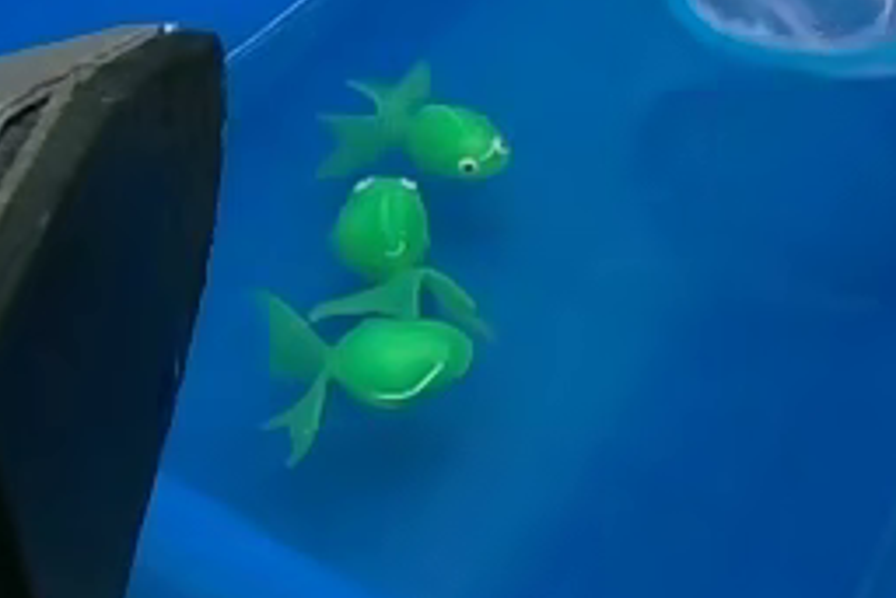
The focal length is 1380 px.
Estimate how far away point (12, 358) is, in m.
0.06
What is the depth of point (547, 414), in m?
0.24
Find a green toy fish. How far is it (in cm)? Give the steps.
Position in the image: (383, 215)
Edges: (401, 314), (415, 182)
Size in the image = √((415 - 401)² + (314 - 182)²) = 133 px
Real size ≈ 2.5 cm
Depth = focal length × real size / size in the image = 1380 × 2.5 / 133 = 25.9 cm
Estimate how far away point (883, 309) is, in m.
0.26
